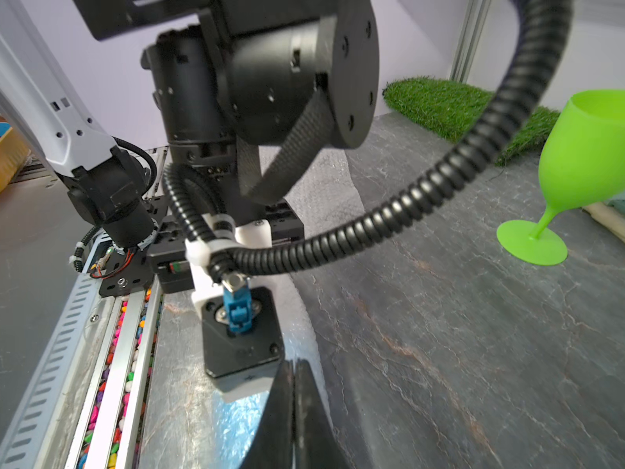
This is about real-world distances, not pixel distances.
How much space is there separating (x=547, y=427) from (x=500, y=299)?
11.5cm

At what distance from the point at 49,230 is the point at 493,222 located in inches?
28.89

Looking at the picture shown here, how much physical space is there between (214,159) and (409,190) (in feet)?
0.325

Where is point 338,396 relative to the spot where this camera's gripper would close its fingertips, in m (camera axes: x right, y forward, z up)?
(0.032, 0.165, -0.097)

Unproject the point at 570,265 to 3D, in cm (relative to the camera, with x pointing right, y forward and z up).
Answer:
(31.1, 34.9, -3.5)

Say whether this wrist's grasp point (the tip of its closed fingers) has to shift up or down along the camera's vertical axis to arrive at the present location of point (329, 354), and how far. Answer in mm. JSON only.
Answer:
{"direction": "down", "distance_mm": 71}

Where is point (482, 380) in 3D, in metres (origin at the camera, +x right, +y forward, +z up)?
(0.160, 0.268, -0.129)

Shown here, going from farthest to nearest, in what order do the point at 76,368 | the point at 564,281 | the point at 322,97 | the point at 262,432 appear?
the point at 564,281 > the point at 76,368 > the point at 322,97 > the point at 262,432

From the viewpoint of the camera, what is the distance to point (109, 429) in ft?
0.812

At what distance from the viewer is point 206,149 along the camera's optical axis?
0.421 feet

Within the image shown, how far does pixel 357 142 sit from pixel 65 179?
14.03 inches

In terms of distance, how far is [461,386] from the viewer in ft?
0.869

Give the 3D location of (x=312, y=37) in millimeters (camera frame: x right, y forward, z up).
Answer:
(0, 81, 57)

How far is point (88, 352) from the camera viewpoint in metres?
0.293

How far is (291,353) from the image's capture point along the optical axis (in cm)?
21.6

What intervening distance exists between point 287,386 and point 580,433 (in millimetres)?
299

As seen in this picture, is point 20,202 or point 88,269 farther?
point 20,202

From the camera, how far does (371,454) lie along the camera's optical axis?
23.2cm

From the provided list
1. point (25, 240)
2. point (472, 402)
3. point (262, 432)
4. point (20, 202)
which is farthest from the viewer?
point (20, 202)

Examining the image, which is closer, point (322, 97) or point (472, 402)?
point (322, 97)

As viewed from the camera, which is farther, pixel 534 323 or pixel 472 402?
pixel 534 323

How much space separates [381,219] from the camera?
7.2cm

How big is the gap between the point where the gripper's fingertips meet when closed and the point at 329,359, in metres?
0.203

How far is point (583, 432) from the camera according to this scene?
241 mm

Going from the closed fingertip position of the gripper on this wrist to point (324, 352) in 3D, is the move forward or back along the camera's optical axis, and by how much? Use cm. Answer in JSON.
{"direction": "forward", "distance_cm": 19.2}

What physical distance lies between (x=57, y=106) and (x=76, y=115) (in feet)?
0.052

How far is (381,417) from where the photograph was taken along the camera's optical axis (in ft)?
0.818
